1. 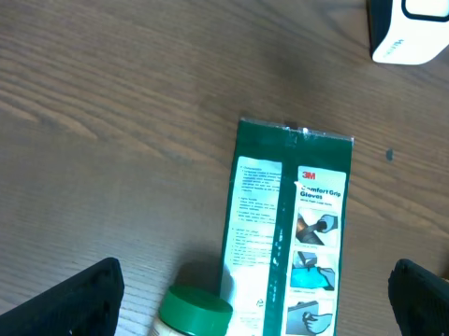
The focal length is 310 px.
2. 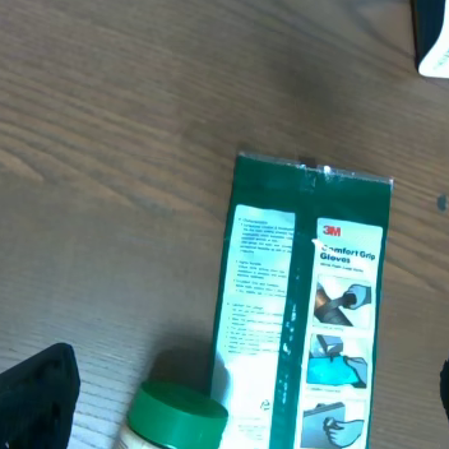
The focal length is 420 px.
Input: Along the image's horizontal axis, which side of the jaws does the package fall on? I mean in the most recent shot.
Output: right
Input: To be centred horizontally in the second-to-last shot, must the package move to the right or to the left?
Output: left
